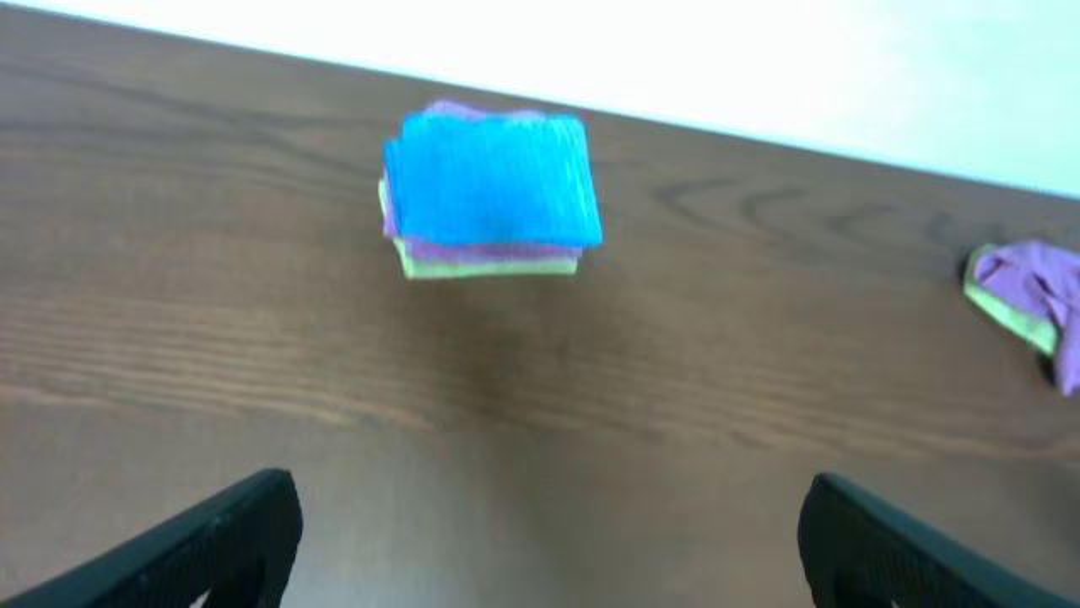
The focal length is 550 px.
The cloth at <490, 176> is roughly 157 millimetres across.
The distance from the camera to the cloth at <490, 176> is 425 millimetres.
